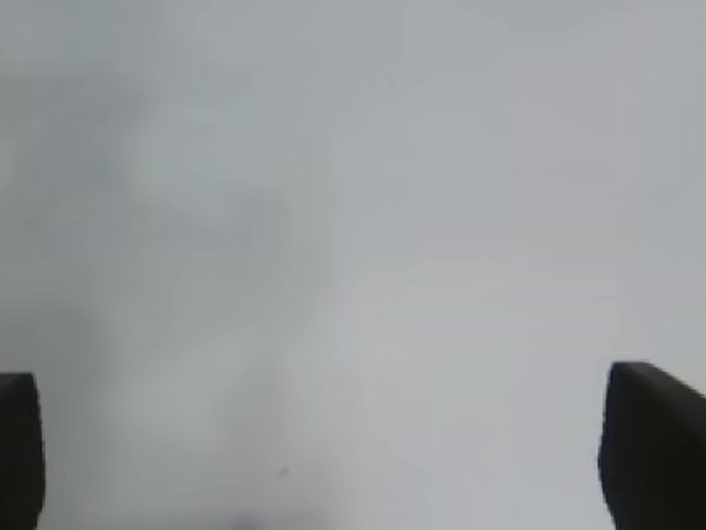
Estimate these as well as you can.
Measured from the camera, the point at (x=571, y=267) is 364 mm away.
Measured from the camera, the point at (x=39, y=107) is 394 mm away.
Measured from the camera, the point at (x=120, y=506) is 309 mm away.
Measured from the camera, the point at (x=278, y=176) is 380 mm away.
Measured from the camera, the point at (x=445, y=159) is 388 mm away.
